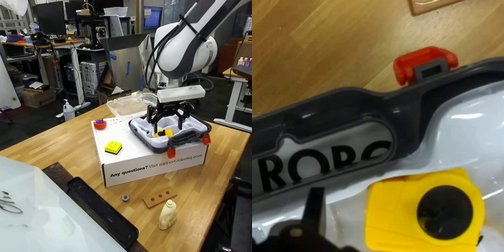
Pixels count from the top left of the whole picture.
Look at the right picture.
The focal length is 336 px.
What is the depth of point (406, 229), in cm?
18.9
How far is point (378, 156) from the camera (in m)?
0.198
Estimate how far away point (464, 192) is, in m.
0.186
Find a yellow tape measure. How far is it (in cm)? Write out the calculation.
Pixel: (392, 217)
Edges: (365, 207), (485, 215)
Size in pixels = sqrt((485 - 365)**2 + (215 - 207)**2) = 120 px
Actual size ~ 6.7 cm
Depth = focal length * actual size / size in pixels = 336 * 6.7 / 120 = 18.8 cm
